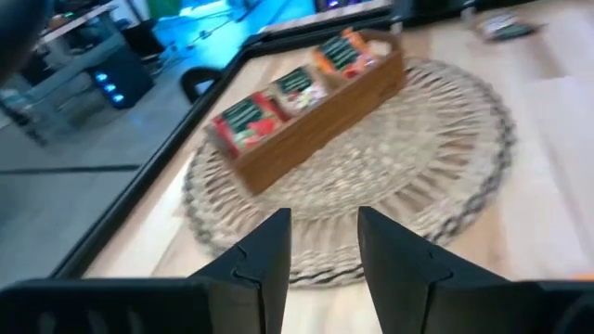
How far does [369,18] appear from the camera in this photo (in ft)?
1.854

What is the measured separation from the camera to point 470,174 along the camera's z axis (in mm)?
258

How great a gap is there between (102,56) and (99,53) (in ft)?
0.244

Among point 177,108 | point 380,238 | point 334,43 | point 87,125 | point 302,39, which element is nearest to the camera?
point 380,238

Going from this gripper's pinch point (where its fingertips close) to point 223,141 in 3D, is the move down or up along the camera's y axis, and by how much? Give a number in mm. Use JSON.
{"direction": "up", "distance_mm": 50}

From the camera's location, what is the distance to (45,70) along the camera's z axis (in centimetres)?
276.9

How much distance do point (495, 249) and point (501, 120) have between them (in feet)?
0.475

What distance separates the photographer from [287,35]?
2.077 ft

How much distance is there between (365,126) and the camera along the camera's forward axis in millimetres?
350

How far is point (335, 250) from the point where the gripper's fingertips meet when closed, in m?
0.146

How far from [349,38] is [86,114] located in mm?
3668

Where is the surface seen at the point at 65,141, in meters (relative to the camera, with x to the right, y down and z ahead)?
(-2.293, -0.280, 2.925)

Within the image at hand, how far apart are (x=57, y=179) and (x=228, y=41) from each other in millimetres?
2280

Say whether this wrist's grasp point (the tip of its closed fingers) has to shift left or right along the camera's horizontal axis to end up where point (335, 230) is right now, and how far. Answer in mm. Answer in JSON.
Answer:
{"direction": "right", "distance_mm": 22}

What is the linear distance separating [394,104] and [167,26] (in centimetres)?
485.9

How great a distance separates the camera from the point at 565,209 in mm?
217

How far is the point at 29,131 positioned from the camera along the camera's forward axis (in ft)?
9.788

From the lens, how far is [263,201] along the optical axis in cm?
31.5

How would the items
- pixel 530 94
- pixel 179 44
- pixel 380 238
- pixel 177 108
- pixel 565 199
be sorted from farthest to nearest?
pixel 179 44, pixel 177 108, pixel 530 94, pixel 565 199, pixel 380 238

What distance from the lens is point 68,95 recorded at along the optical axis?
2.943m

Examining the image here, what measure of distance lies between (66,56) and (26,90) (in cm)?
54.6

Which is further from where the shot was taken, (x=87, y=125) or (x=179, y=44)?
(x=179, y=44)

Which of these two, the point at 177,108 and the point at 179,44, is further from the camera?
the point at 179,44

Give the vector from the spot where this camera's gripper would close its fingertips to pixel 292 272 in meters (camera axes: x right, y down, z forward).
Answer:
(-0.015, 0.064, 0.134)

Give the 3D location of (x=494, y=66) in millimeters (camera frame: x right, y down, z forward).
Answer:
(239, -127, 364)

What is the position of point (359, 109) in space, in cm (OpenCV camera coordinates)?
(7.2, -7.1, 35.4)

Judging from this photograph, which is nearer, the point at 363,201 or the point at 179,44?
the point at 363,201
